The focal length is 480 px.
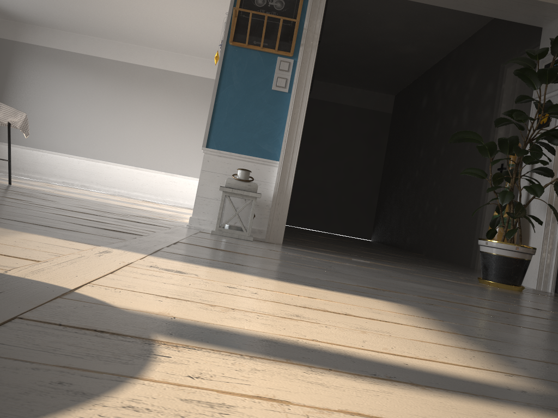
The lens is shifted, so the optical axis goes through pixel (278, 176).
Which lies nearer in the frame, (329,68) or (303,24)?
(303,24)

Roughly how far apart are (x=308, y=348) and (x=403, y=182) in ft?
25.2

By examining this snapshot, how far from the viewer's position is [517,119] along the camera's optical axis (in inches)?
122

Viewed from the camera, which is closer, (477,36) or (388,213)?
(477,36)

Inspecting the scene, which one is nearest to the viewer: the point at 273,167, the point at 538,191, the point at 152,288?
the point at 152,288

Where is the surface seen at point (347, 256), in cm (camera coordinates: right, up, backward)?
(50, -58, -350)

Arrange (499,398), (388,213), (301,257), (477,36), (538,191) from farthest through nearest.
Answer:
1. (388,213)
2. (477,36)
3. (538,191)
4. (301,257)
5. (499,398)

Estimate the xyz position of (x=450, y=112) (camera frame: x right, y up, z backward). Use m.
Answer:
(2.37, 0.88, -6.66)

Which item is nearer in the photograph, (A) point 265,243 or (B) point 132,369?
(B) point 132,369

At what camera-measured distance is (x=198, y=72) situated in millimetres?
9683

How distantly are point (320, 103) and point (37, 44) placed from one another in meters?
5.73

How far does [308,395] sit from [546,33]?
445cm

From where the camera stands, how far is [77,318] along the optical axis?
764 mm

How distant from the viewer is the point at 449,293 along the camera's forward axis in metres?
2.18

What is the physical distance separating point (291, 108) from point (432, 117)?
4404 mm

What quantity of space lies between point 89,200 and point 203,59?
5.45m

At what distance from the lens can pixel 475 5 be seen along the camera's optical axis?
4053 millimetres

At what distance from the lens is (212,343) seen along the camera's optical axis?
761 mm

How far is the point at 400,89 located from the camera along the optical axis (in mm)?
9390

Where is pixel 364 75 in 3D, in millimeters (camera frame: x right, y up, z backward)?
(1578, 1866, -8921)

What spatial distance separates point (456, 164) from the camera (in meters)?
6.13

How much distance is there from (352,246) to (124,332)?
15.2ft

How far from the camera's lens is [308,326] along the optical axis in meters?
1.00
